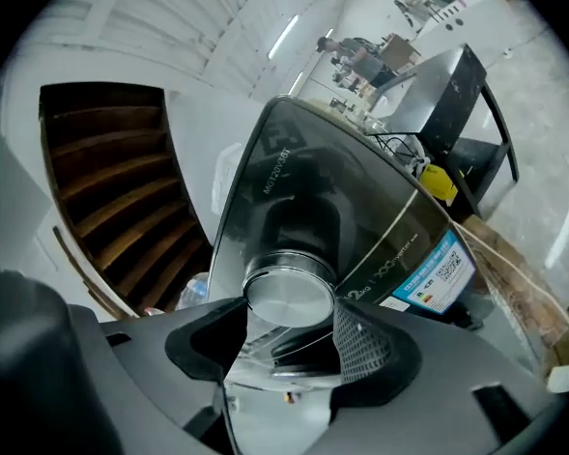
<question>the depth at the spot at pixel <156, 191>, in cm? Return JSON.</question>
<answer>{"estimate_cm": 112.1}</answer>
<question>distance from camera to the dial at <287, 295>, in cm? Return JSON.</question>
<answer>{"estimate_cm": 8.6}</answer>
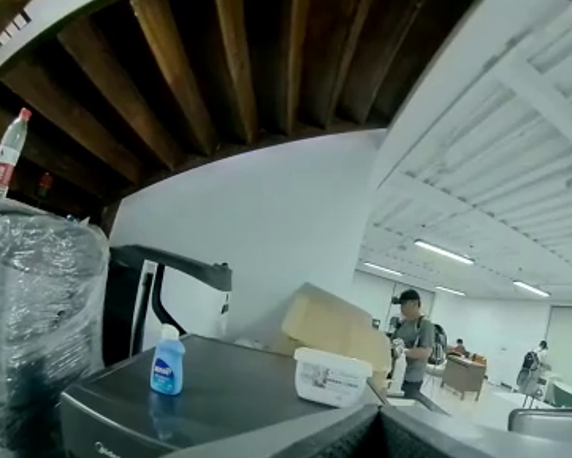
<question>the depth at the spot at pixel <298, 366>, in cm? Return JSON.</question>
<answer>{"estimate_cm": 43.4}</answer>
<question>distance from camera to the spot at pixel <484, 297>, in cm? Return JSON.</question>
<answer>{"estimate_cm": 399.2}</answer>
